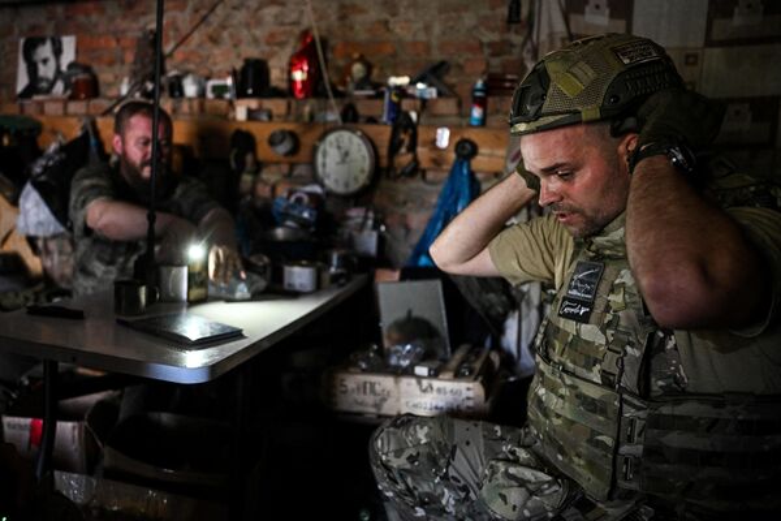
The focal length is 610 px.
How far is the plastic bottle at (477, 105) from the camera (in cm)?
319.3
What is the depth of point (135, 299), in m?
2.064
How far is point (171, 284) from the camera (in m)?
2.295
